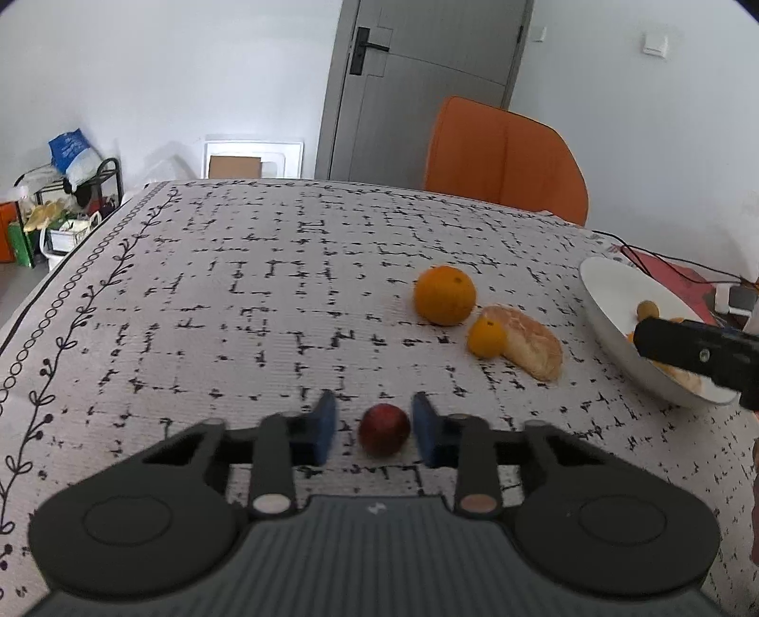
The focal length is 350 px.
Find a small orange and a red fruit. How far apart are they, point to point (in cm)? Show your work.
Small orange: pixel (486, 341), depth ≈ 21.1 cm
Red fruit: pixel (385, 427), depth ≈ 14.3 cm
Gap across the image ≈ 7.1 cm
Depth gap = 21.1 − 14.3 = 6.8 cm
Total distance = √(gap across the image² + depth gap²) = √(7.1² + 6.8²) = 9.8 cm
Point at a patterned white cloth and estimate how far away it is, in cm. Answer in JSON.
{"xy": [238, 298], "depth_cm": 21.6}
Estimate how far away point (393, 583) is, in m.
0.041
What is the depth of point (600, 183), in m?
0.991
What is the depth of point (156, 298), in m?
0.203
